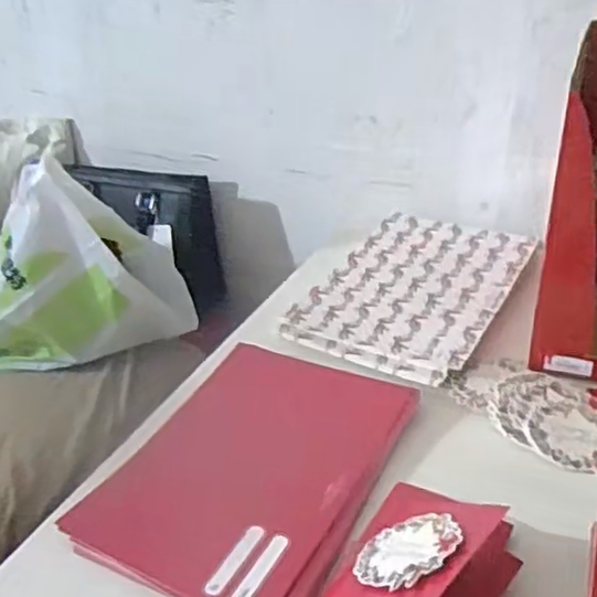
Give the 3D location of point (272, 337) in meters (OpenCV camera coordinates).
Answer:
(-0.027, 0.039, 0.693)

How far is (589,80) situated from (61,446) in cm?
65.0

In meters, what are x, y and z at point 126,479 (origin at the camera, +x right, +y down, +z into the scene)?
(-0.137, 0.144, 0.540)

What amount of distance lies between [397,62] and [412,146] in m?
0.097

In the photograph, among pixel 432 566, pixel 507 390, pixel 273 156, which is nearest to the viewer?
pixel 432 566

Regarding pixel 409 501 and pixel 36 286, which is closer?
pixel 409 501

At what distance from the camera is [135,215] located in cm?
101.0

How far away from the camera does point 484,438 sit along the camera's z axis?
0.571 metres

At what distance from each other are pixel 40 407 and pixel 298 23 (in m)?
0.566

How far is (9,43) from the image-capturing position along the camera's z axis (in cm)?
114.7

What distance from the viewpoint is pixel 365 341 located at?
67.2 centimetres

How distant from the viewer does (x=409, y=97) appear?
0.866 meters

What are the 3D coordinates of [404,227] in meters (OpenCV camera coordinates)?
(0.120, -0.080, 0.852)

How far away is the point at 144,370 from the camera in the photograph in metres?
0.889

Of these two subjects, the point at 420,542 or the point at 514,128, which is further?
the point at 514,128

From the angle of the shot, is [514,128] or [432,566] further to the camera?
[514,128]

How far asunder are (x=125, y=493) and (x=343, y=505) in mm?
167

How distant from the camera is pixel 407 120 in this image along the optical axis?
2.882 feet

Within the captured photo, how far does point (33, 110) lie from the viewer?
3.771 feet

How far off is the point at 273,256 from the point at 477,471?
0.694 meters

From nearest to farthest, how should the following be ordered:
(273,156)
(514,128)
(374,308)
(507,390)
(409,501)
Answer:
(409,501) → (507,390) → (374,308) → (514,128) → (273,156)

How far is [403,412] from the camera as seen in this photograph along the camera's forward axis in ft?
1.958

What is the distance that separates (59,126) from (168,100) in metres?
0.206
